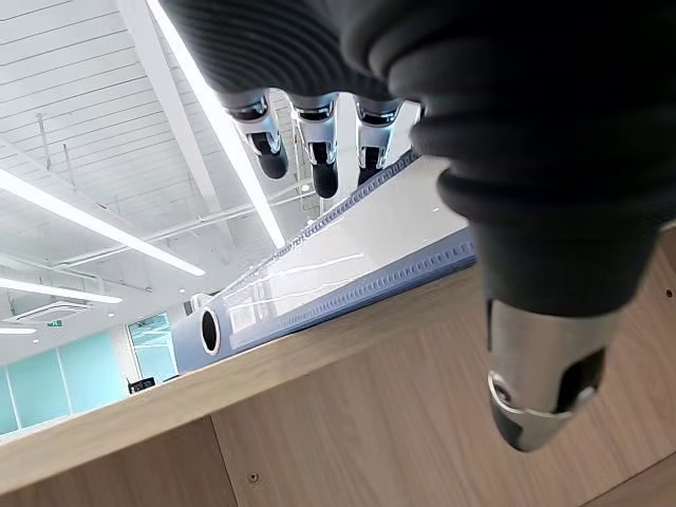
What depth does the camera see the surface at x=127, y=35 at? A rough figure will do. Tell me briefly.
=> 75 inches.
The surface at x=207, y=77 and the surface at x=419, y=186: which is further from the camera? Answer in a sentence.
=> The surface at x=419, y=186 is further.
I want to know how far the surface at x=207, y=77 is from the surface at x=62, y=427. A rough figure will do. Answer in a sentence.
=> They're about 7 inches apart.
the depth at the surface at x=508, y=296? A rough figure will do. Answer in a sentence.
=> It's roughly 3 inches from the lens.
I want to know how far the surface at x=62, y=427 is from the camera. A rough figure will do. Tell me briefly.
=> Looks like 7 inches.
How far back from the lens is the surface at x=290, y=302? A rough figure will do. Answer in a sentence.
=> The camera is 7 inches from the surface at x=290, y=302.
